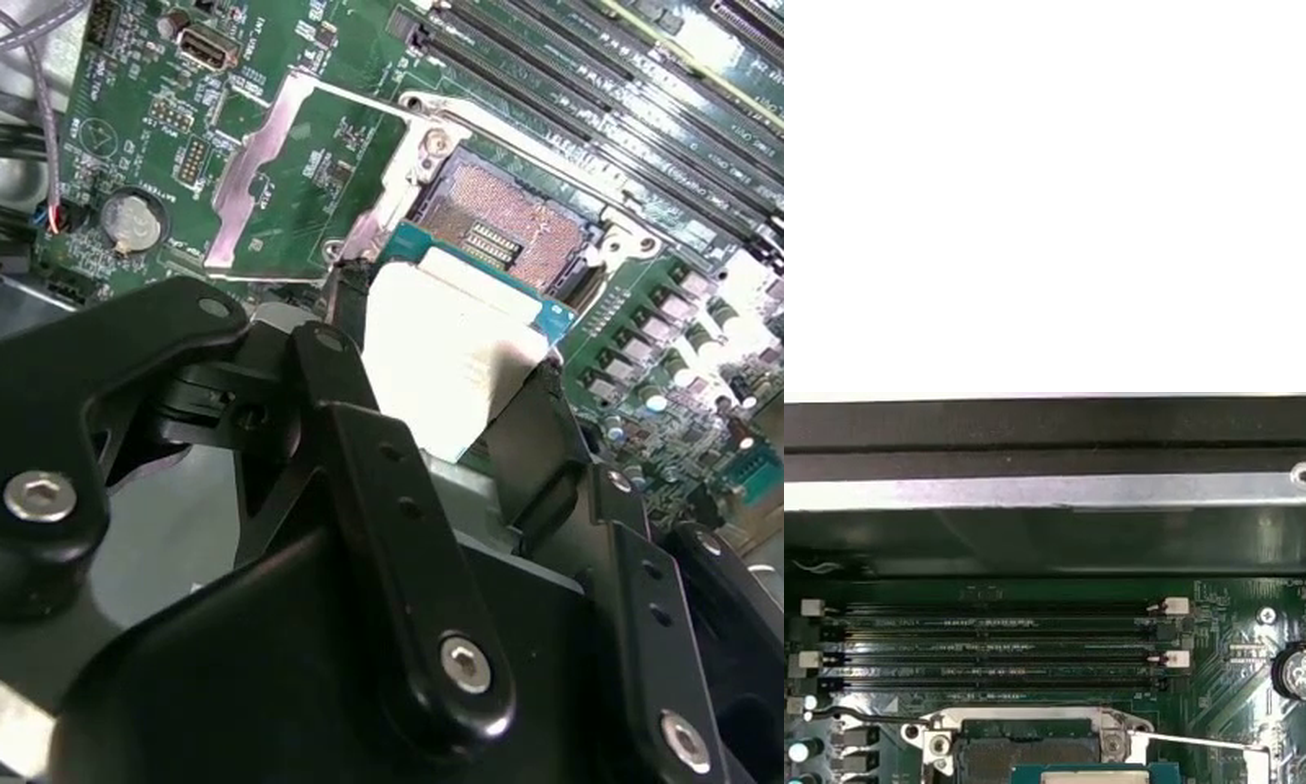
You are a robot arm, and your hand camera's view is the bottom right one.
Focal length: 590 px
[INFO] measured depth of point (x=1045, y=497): 0.099 metres
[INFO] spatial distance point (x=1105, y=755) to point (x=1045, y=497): 0.158 metres
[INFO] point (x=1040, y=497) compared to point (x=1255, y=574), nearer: point (x=1040, y=497)
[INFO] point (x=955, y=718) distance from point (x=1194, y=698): 0.098 metres
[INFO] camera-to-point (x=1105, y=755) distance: 0.233 metres
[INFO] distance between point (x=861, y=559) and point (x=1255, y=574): 0.159 metres
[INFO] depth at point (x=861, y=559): 0.228 metres
